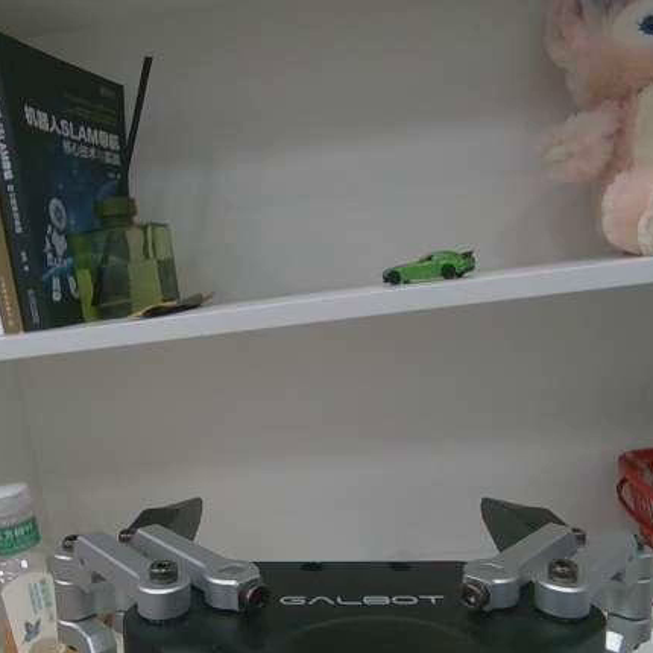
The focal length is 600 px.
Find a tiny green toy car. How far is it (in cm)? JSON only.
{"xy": [447, 264], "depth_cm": 50.8}
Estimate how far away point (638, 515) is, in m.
0.627
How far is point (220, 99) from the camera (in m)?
0.672
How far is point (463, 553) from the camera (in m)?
0.739
